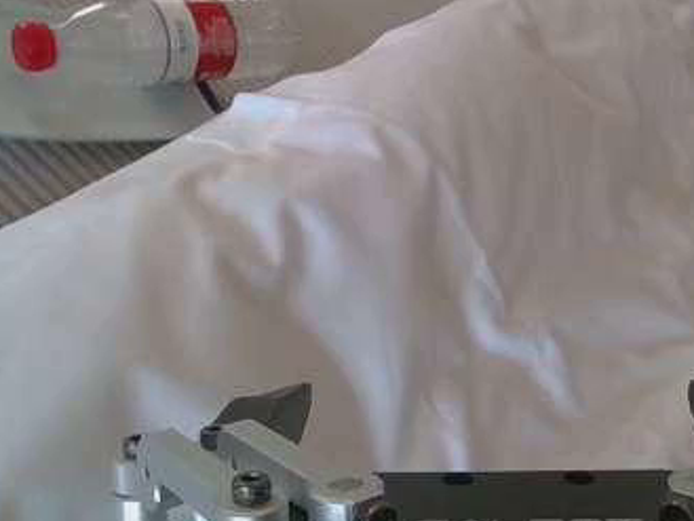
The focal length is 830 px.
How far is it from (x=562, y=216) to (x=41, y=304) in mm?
284

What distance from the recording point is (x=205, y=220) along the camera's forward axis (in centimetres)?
31.0

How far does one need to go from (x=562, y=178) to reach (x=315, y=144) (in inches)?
6.42

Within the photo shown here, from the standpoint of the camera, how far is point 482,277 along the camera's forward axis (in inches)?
15.13

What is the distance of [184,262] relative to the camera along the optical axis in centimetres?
29.1

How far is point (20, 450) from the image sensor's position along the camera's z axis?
0.759 feet

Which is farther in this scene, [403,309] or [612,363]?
[612,363]

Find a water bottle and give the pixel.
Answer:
(169, 36)

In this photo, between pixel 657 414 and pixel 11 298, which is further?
pixel 657 414

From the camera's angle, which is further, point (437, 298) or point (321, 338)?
point (437, 298)

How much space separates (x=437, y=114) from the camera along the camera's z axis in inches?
15.84

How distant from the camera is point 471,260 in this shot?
0.382 metres

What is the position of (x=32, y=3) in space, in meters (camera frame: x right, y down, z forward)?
(-0.234, -0.194, 0.646)

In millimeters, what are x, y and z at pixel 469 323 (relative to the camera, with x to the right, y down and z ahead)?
(55, 28, 370)

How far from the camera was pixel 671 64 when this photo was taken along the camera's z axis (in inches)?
25.78

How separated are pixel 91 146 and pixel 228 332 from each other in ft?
1.074

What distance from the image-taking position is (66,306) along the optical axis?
261mm

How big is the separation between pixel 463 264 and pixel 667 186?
0.263 meters
